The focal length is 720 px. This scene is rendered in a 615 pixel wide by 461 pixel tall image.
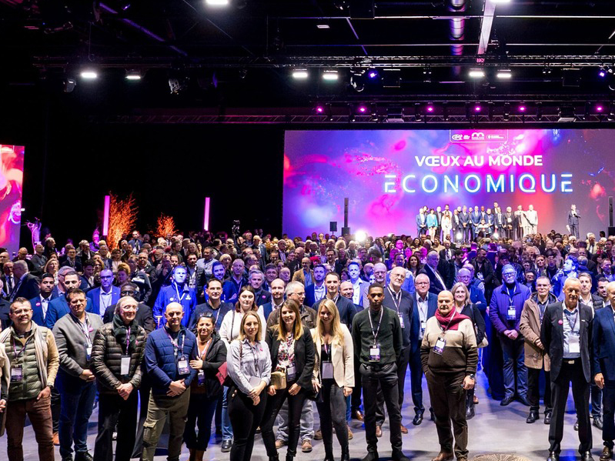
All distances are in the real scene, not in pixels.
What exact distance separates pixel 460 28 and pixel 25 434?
10.0 metres

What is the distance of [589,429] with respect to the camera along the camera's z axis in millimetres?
6414

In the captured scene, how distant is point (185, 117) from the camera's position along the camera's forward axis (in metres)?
22.7

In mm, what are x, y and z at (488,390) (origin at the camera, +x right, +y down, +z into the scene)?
(2538, 2265, 9869)

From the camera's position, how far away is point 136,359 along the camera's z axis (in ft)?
21.4

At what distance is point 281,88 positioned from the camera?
22734mm

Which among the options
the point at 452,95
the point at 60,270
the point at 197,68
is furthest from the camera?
the point at 452,95

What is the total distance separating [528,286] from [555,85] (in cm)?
1253

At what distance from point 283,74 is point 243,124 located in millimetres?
2521

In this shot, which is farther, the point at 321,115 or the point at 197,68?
the point at 321,115

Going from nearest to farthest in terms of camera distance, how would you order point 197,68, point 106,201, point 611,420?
point 611,420
point 197,68
point 106,201

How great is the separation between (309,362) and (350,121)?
1592cm

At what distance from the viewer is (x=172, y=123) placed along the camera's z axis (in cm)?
2266

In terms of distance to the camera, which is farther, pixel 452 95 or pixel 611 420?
pixel 452 95

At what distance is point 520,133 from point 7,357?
16731 mm

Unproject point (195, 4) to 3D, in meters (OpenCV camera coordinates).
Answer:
(-2.07, -4.45, 14.96)

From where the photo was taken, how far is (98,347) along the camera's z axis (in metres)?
6.47

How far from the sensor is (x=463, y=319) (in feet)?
21.7

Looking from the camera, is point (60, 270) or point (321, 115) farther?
point (321, 115)

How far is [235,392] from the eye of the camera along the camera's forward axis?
647 cm

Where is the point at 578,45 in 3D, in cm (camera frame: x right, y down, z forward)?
(632, -437, 1588)

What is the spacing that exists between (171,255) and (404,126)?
10684mm

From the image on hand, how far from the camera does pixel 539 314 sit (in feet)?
25.1
